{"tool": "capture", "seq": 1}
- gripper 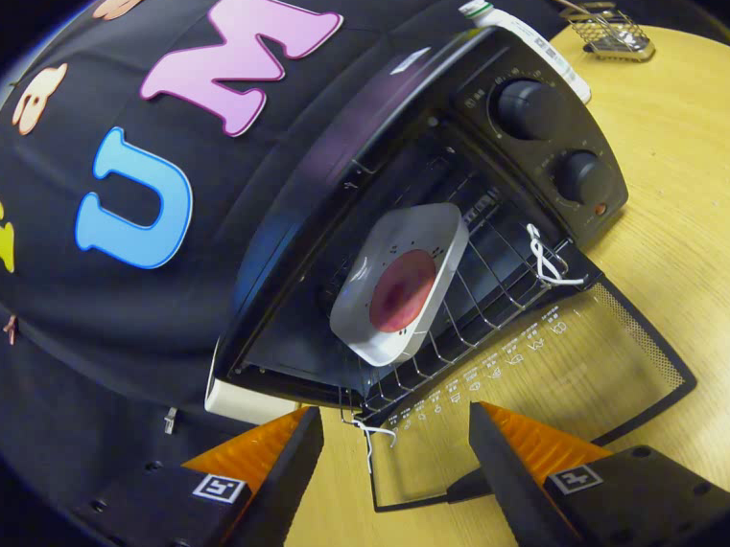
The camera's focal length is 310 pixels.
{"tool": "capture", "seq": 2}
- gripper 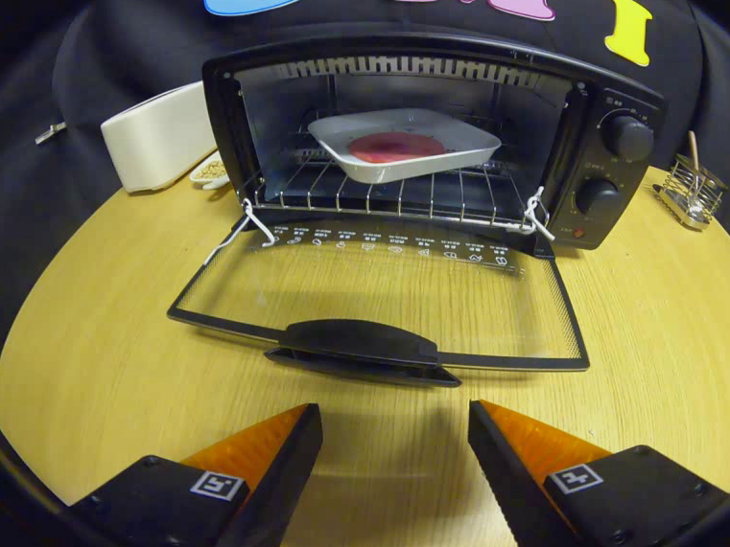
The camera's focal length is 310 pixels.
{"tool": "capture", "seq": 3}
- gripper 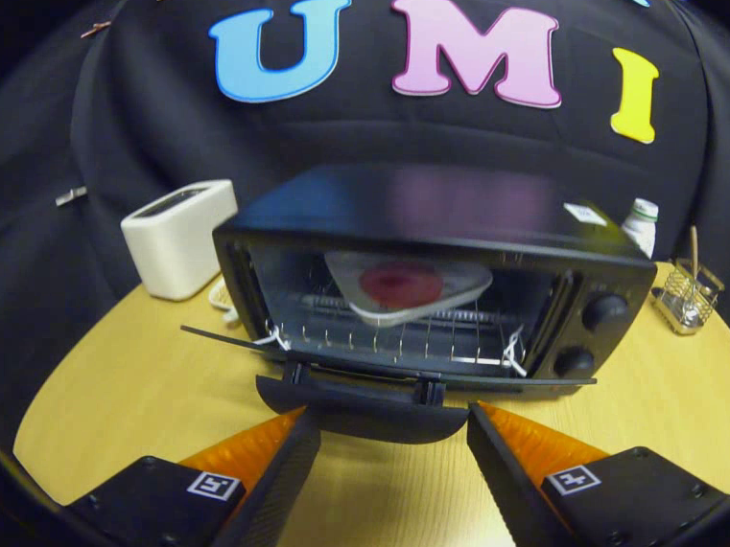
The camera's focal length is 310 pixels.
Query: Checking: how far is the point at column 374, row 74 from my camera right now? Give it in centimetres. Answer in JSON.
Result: {"value_cm": 50.8}
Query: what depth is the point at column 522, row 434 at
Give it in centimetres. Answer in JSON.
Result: {"value_cm": 9.7}
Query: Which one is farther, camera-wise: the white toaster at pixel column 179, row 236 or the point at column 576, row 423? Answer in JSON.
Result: {"value": "white toaster at pixel column 179, row 236"}
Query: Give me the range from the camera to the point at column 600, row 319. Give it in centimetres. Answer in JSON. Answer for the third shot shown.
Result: {"value_cm": 17.0}
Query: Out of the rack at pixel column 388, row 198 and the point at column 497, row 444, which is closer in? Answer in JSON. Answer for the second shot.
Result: {"value": "point at column 497, row 444"}
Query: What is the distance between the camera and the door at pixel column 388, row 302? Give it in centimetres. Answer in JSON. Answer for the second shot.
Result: {"value_cm": 23.4}
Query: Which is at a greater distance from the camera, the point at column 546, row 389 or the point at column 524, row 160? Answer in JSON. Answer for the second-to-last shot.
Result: {"value": "point at column 524, row 160"}
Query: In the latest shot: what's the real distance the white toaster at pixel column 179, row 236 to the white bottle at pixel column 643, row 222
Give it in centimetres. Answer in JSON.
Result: {"value_cm": 64.3}
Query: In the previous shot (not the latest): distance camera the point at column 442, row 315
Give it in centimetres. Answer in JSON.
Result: {"value_cm": 22.2}
